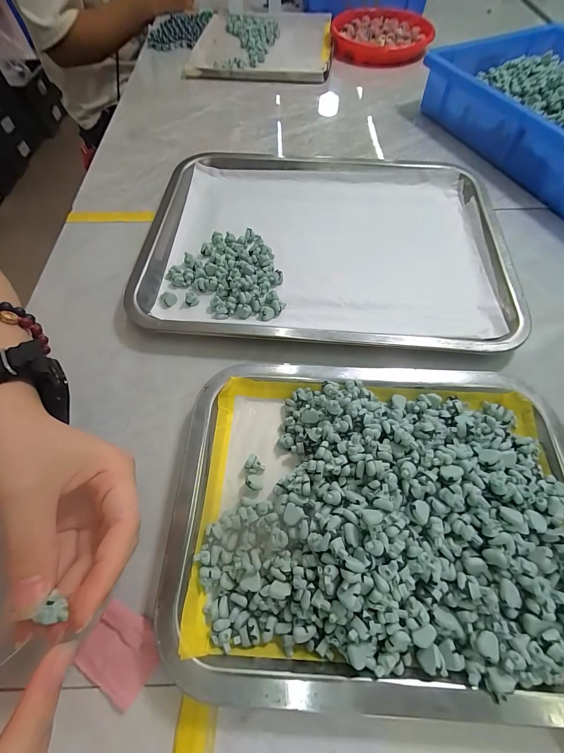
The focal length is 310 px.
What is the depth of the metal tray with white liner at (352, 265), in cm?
31.7
